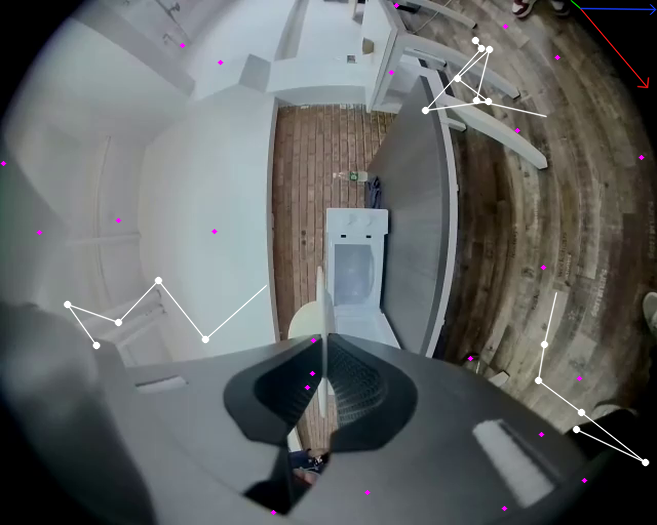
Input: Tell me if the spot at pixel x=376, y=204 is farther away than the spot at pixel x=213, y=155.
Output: no
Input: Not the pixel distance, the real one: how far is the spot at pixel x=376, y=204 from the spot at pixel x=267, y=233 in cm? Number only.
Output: 72.6
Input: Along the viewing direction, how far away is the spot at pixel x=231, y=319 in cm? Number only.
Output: 114.7
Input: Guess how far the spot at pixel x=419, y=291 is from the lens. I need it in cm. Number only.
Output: 38.7
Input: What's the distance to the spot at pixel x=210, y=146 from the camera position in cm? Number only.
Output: 90.6
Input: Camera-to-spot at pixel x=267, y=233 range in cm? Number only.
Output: 102.1
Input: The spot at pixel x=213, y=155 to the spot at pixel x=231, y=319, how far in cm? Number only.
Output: 136.2
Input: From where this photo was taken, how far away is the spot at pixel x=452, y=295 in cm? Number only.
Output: 108.3
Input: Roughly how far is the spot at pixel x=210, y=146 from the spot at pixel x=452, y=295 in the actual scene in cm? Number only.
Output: 234.8
